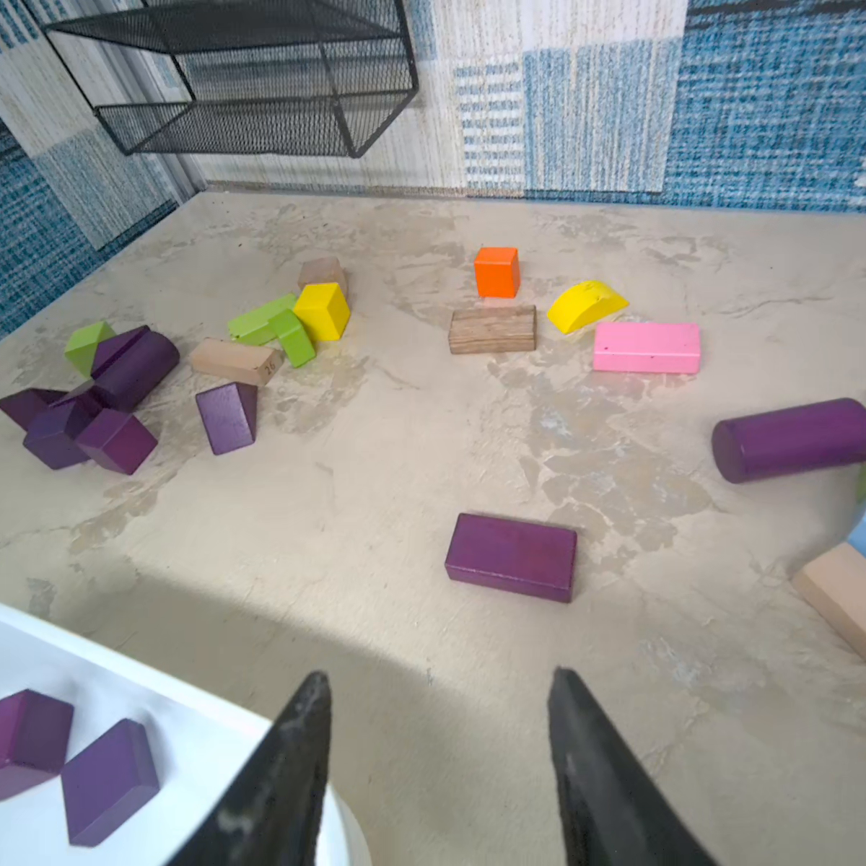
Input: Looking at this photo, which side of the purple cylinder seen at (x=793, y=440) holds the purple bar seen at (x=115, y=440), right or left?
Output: left
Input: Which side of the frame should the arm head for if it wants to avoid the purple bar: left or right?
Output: right
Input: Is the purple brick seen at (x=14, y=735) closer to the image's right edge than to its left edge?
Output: no
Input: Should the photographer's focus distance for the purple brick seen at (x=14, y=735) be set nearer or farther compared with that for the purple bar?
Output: nearer
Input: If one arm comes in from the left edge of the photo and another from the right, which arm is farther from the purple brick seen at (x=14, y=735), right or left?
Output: right
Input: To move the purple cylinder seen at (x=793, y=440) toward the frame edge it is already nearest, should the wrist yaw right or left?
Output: left
